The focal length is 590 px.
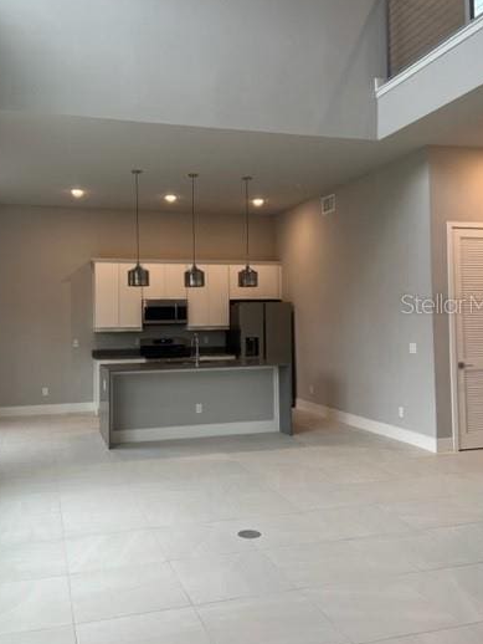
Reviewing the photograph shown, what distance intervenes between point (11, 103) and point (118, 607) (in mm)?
3961

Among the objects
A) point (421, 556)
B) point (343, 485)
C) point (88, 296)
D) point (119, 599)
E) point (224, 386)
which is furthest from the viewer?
point (88, 296)

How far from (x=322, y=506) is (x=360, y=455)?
168 cm

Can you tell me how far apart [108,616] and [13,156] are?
4.97m

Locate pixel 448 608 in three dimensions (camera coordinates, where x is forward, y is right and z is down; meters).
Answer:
(2.89, 0.98, 1.35)

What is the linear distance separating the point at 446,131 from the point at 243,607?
4648mm

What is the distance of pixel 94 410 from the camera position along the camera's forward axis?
8.91 metres

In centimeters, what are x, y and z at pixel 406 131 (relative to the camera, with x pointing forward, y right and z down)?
(561, 156, -180)

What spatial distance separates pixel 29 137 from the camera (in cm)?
557

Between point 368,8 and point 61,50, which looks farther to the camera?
point 368,8

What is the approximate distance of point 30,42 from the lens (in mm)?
4866

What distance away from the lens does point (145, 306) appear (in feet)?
28.9

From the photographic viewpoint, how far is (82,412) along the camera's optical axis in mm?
8871

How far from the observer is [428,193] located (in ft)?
20.2

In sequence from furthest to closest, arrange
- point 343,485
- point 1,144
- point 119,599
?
1. point 1,144
2. point 343,485
3. point 119,599

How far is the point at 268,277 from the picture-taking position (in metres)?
9.58

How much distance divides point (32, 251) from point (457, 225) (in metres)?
5.88

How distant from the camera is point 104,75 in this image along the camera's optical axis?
5.05 metres

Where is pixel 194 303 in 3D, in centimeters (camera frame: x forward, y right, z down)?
(911, -73, -28)

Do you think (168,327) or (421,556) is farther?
(168,327)

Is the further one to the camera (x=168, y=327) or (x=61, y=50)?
(x=168, y=327)

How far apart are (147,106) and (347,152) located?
7.37 feet

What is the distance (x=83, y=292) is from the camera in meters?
8.93
